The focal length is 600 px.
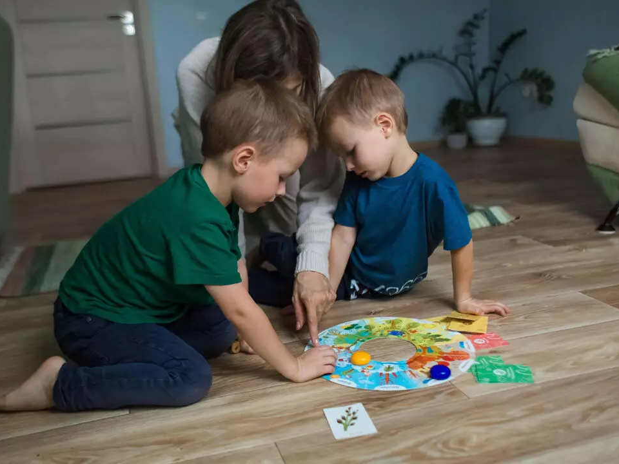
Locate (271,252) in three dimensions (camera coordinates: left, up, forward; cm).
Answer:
(9, -5, 142)

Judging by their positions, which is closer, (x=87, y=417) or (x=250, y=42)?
(x=87, y=417)

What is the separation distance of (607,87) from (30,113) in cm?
309

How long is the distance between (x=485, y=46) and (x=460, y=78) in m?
0.29

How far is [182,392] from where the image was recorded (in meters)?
0.90

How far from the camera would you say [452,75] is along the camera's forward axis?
4183 mm

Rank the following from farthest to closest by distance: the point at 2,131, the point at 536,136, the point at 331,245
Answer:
the point at 536,136, the point at 2,131, the point at 331,245

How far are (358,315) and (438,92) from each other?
10.7 ft

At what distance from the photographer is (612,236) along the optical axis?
1715mm

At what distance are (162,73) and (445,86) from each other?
1928mm

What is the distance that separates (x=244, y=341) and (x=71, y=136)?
2.92m

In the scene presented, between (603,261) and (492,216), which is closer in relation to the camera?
(603,261)

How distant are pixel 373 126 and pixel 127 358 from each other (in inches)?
23.1

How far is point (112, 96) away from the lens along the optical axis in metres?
3.61

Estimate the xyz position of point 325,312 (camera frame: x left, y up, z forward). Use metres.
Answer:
(-0.03, -0.16, 1.19)

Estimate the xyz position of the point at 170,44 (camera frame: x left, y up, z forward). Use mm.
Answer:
(815, 1102, 3531)

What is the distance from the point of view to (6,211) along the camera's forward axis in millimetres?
2026

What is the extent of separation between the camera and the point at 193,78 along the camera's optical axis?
135cm

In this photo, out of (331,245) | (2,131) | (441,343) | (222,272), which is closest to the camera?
(222,272)

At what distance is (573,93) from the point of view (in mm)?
3414

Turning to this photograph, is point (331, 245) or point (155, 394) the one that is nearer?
point (155, 394)

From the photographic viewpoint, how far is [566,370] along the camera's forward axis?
0.94 metres

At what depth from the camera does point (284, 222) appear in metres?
1.67
